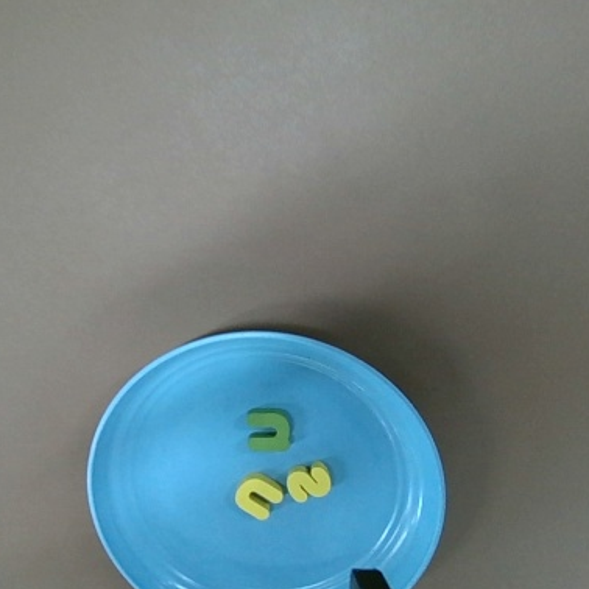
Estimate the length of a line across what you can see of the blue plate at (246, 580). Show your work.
Physical size ≈ 19.4 cm
Edges: (89, 488), (443, 488)
Apparent size = 443 - 89 = 354 px
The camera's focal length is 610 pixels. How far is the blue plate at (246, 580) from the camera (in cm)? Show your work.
Depth = focal length × physical size / apparent size = 610 × 19.4 / 354 = 33.4 cm
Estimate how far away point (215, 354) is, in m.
0.325
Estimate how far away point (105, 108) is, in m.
0.303
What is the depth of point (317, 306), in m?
0.320
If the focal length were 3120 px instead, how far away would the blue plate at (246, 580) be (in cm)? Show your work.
Depth = focal length × physical size / apparent size = 3120 × 19.4 / 354 = 171.0 cm
